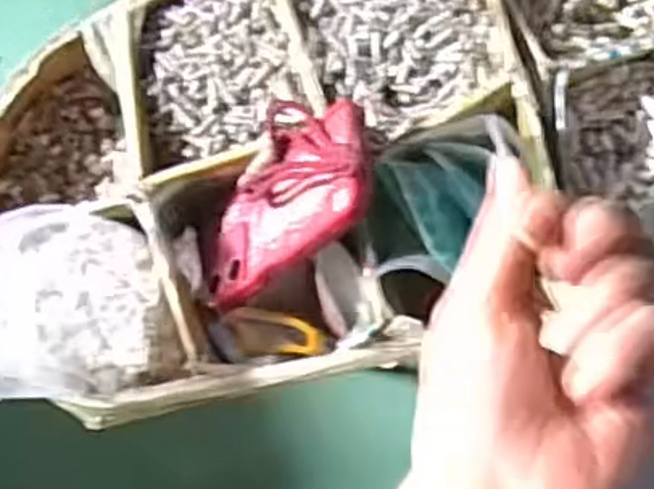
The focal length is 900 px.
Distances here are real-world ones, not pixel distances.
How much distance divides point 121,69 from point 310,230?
187 millimetres

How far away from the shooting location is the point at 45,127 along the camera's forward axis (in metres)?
0.698

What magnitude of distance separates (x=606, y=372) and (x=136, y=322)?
395mm

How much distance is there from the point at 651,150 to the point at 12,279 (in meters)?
0.421

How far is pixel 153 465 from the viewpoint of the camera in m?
1.209

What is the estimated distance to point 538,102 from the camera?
1.812 feet

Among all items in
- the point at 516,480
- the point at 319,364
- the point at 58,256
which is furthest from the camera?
the point at 58,256

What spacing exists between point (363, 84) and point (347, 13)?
2.03 inches

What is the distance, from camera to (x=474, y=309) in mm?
276

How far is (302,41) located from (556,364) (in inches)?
14.81

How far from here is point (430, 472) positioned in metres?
0.271

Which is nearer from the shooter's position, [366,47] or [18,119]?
[366,47]

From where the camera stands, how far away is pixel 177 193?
1.986ft

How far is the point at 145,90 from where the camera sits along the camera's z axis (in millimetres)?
624

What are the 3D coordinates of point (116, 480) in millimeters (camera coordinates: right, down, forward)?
(-281, 317, 1219)

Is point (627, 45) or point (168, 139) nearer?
point (627, 45)

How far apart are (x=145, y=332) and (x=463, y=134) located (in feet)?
0.788

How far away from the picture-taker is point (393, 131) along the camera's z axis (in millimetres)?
577

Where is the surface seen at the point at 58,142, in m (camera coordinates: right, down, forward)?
(-0.197, -0.075, 0.696)

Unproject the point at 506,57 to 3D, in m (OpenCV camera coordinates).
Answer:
(0.111, -0.115, 0.557)

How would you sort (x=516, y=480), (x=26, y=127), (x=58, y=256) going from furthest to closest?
1. (x=26, y=127)
2. (x=58, y=256)
3. (x=516, y=480)

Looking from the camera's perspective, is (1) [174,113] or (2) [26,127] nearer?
(1) [174,113]

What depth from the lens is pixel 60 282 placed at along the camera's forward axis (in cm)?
60.8
